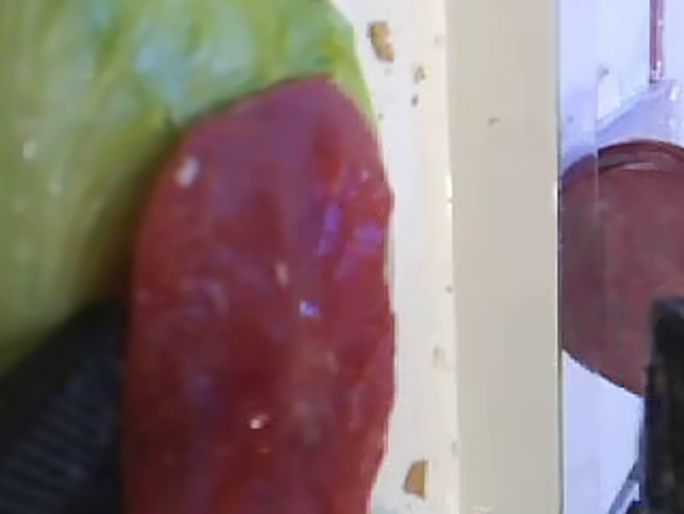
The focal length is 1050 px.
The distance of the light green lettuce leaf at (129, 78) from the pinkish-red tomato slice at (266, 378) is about 4 cm.
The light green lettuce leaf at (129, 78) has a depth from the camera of 11 cm.
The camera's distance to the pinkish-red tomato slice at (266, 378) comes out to 12 cm.
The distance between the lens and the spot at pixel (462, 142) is 24 cm.
